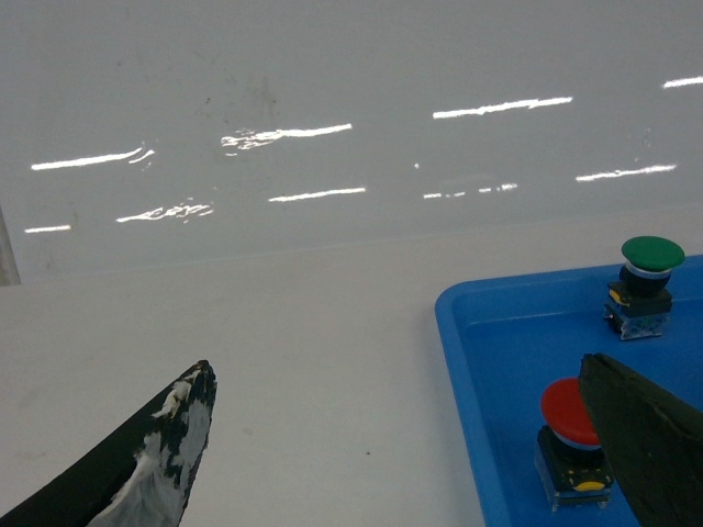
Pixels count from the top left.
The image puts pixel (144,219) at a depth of 53.8 centimetres.
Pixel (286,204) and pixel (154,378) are 24.5 centimetres apart.
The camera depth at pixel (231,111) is 50.6 centimetres.
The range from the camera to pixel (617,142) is 49.8 centimetres.
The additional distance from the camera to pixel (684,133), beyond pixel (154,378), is 11.1 centimetres.
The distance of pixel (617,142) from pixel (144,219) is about 56.3 centimetres.
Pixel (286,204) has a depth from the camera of 52.9 centimetres.
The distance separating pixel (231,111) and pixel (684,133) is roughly 51.5 centimetres.
